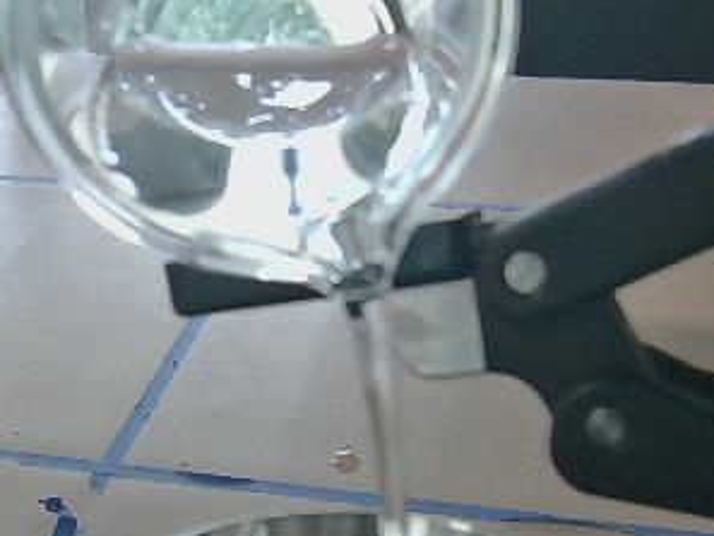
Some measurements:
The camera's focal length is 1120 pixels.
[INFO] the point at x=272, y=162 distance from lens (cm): 13.3
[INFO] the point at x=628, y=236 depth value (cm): 12.8
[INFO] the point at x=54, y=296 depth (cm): 72.6
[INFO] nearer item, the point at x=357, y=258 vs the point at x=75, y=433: point at x=357, y=258
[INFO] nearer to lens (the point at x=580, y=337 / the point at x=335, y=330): point at x=580, y=337
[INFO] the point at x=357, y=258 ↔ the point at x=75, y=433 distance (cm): 47.2
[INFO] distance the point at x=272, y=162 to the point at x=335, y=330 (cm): 56.0
